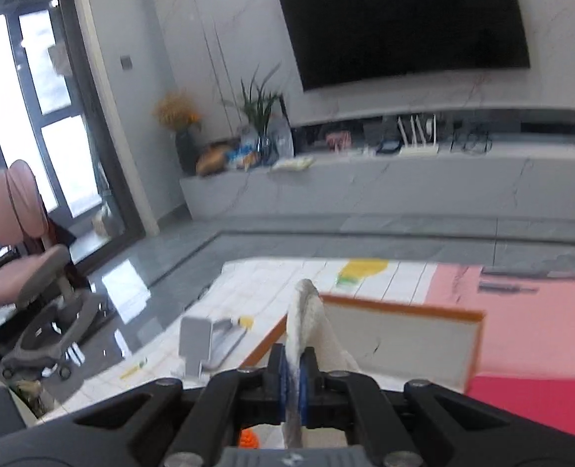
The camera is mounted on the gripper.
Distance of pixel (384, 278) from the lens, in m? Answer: 0.63
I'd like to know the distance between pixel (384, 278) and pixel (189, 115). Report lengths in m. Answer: 2.15
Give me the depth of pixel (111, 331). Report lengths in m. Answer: 1.51
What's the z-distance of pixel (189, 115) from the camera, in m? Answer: 2.41
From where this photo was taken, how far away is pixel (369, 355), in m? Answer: 0.43
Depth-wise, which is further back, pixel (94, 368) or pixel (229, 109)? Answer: pixel (229, 109)
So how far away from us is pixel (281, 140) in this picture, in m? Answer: 2.21
